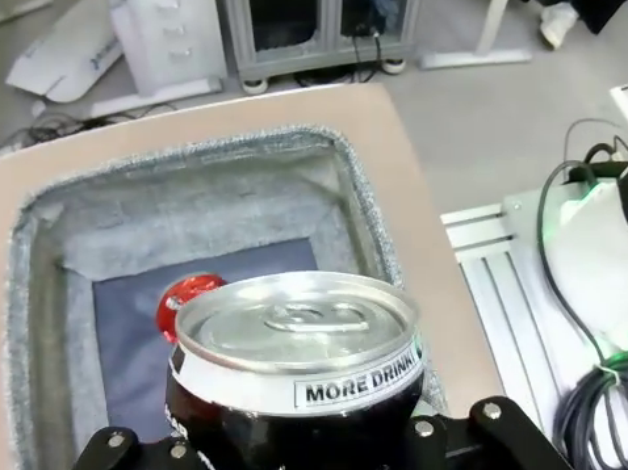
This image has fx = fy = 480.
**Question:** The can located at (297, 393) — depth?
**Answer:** 9.6 cm

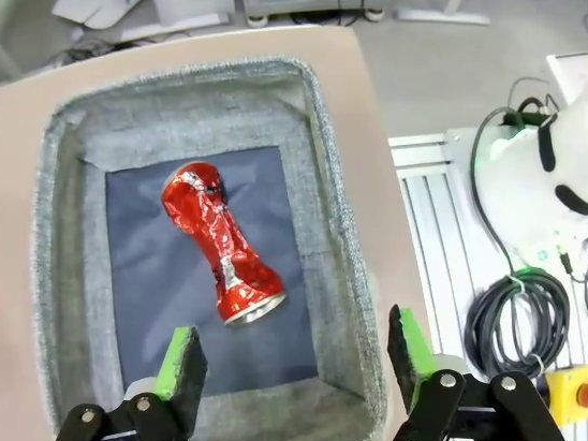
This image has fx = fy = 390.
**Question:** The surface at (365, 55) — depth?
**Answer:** 142.3 cm

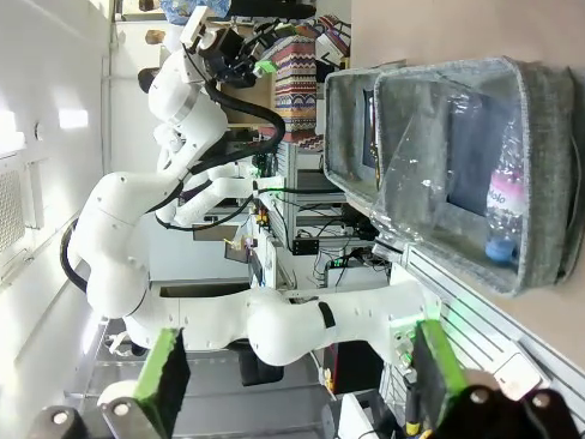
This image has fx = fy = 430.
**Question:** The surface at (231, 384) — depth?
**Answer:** 413.1 cm

